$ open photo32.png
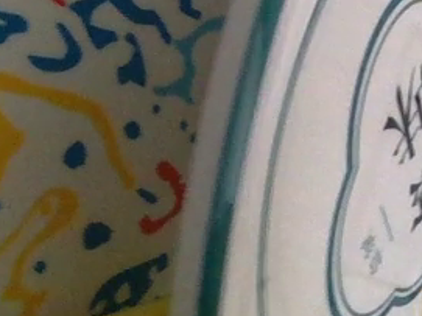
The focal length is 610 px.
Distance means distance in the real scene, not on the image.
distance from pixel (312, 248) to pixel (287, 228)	1.2 cm
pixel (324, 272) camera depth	11.6 cm
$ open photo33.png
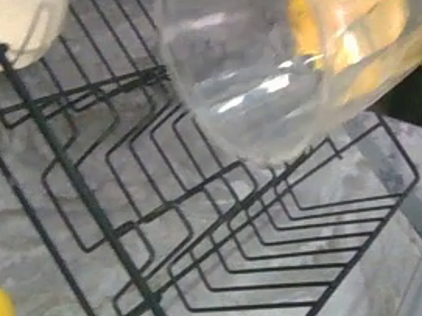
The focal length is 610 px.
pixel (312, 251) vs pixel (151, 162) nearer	pixel (151, 162)
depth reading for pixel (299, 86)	18.0 cm
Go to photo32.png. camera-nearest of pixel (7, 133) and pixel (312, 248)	pixel (7, 133)
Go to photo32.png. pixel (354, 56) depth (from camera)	10.7 cm
